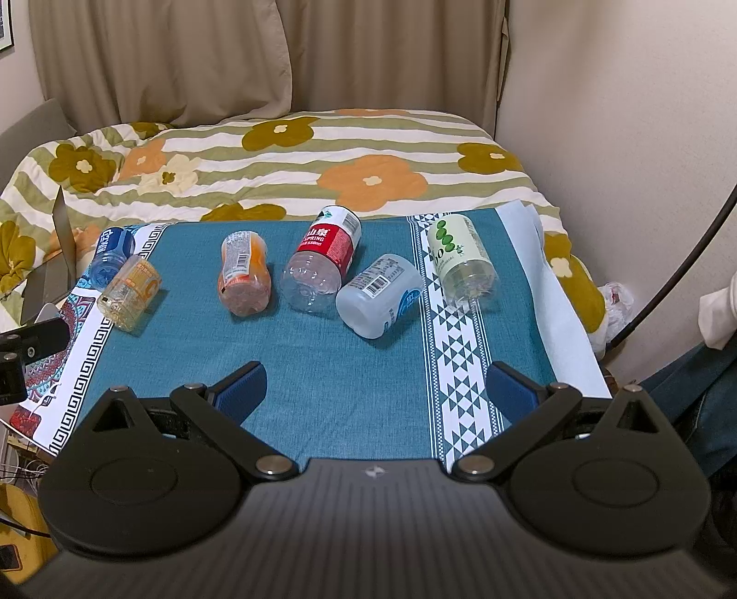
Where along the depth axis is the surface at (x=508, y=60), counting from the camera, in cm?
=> roughly 108.1 centimeters
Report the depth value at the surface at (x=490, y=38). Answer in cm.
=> roughly 107.3 centimeters
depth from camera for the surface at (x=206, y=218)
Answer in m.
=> roughly 0.802 meters
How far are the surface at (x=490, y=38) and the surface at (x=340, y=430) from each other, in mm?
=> roughly 1478 millimeters
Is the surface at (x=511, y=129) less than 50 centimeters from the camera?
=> no
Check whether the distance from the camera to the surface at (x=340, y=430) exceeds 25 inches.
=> no
